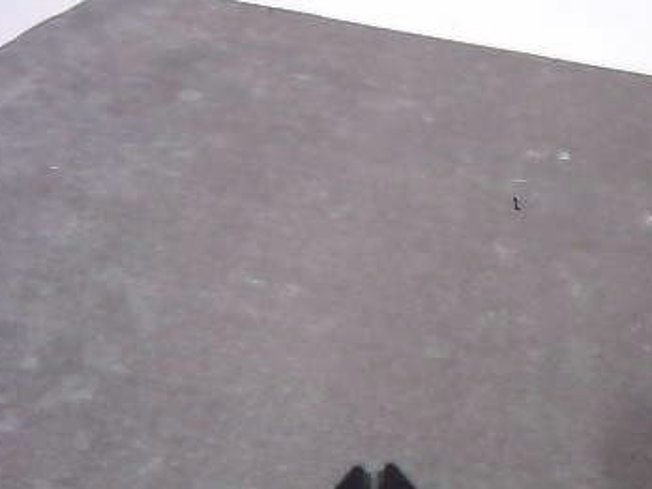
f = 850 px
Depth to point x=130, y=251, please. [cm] About 39.9 cm from the camera.
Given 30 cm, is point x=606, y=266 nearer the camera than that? No
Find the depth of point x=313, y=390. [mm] Depth: 327 mm.
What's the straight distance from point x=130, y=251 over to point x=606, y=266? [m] Around 0.237 m, point to point.
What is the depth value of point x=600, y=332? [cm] The camera is 38.0 cm from point x=600, y=332.
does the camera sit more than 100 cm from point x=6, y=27 No
